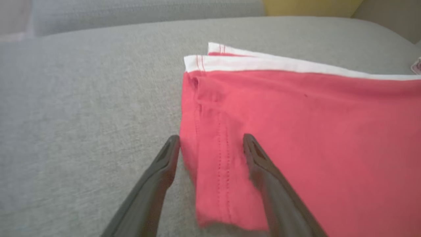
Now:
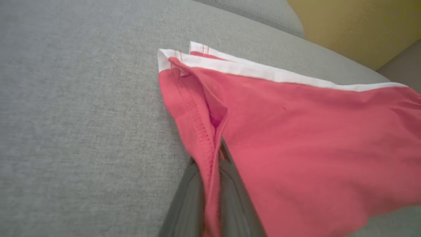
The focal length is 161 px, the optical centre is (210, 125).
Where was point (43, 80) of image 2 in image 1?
out of view
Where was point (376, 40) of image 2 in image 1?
out of view
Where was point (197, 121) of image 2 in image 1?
moved
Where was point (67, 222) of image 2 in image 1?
out of view
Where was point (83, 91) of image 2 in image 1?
out of view
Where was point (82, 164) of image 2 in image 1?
out of view
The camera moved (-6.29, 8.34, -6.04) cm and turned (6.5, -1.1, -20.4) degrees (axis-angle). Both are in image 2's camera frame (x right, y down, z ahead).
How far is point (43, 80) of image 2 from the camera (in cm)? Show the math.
Same point in image 1: out of view, so can't triangulate
Depth by eye ≈ 10.4 cm
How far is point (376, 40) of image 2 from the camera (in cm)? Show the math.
Same point in image 1: out of view, so can't triangulate
Depth by eye ≈ 46.9 cm
